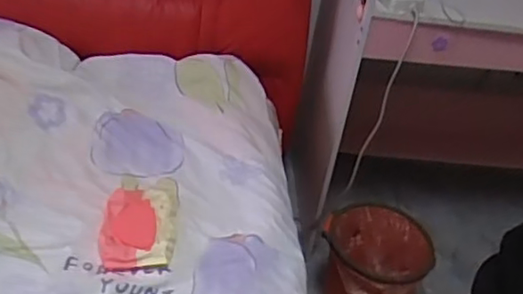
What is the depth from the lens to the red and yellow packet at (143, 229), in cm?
105.3
